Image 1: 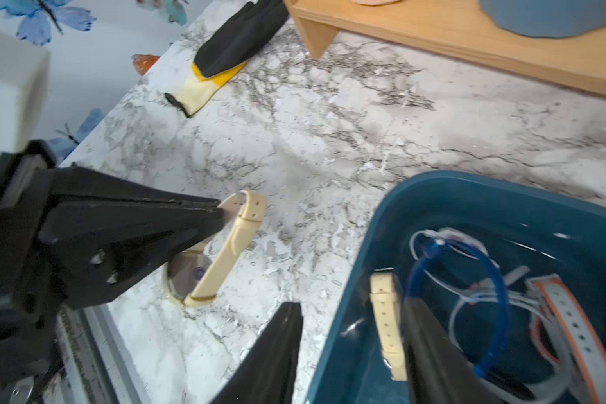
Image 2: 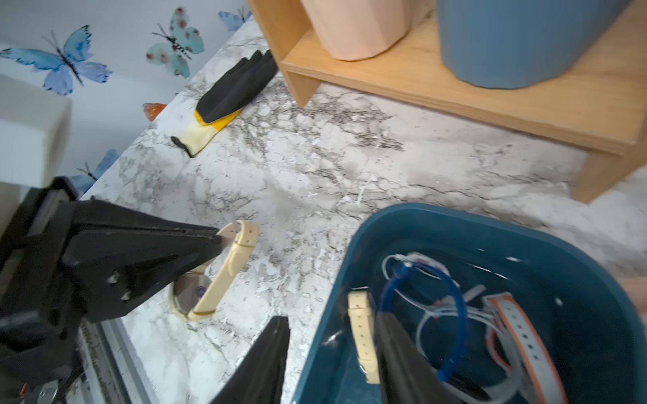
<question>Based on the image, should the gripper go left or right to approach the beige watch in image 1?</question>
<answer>left</answer>
